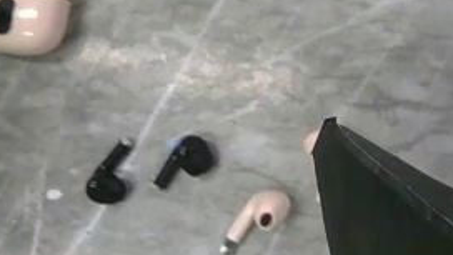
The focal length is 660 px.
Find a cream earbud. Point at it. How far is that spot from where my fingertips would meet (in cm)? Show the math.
Where the fingertips would meet: at (128, 138), depth ~ 14.9 cm
Cream earbud: at (267, 209), depth ~ 26.8 cm
Ahead = object depth - fingertip depth = 26.8 - 14.9 = 11.9 cm
Right of the fingertips ~ 5.2 cm
Down from the fingertips ~ 4.4 cm
Distance = sqrt(ahead**2 + right**2 + down**2) = sqrt(11.9**2 + 5.2**2 + 4.4**2) = 13.7 cm
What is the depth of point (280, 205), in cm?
27.1
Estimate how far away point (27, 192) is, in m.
0.326
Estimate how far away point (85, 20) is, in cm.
33.1
